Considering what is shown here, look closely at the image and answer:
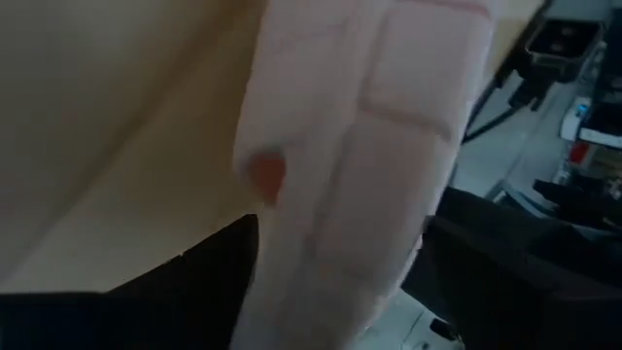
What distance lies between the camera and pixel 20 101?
0.303 ft

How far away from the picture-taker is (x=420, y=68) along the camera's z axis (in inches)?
3.18

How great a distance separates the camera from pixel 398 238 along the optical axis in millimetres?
85

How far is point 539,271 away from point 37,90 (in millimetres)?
141

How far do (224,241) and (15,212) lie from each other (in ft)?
0.25

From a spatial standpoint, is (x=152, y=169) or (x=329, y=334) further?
(x=152, y=169)

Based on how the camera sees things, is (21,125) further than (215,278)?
Yes

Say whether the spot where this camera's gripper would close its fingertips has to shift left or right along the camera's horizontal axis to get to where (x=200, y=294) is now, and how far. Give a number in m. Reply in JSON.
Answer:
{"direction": "left", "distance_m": 0.034}

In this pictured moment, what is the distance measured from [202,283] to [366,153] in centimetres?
5.1

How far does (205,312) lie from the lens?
0.07 meters

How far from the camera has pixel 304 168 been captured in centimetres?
8.8

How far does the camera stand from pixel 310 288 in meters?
0.09

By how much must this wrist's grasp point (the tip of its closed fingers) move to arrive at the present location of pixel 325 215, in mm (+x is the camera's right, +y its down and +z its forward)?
(-7, -9, -22)

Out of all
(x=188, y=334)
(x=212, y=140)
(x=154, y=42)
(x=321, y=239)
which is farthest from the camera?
(x=212, y=140)

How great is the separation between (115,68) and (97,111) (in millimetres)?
16

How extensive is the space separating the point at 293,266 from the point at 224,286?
21 millimetres

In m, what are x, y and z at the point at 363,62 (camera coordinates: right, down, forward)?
(0.013, -0.030, 0.082)

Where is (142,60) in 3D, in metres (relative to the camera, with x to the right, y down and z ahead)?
(-0.059, -0.041, 0.109)

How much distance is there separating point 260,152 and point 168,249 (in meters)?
0.08

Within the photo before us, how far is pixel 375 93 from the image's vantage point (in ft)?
0.27

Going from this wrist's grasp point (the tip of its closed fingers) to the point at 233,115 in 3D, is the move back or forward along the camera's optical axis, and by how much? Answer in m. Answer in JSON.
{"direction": "forward", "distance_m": 0.025}

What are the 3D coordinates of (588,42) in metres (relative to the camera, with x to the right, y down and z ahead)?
(0.215, -0.106, 0.244)

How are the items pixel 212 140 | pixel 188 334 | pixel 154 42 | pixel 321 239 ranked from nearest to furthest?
pixel 188 334
pixel 321 239
pixel 154 42
pixel 212 140

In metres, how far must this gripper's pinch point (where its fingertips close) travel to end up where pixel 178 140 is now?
0.07

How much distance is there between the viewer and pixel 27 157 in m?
0.10

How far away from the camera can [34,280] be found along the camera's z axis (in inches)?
4.30

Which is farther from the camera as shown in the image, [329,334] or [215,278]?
[329,334]
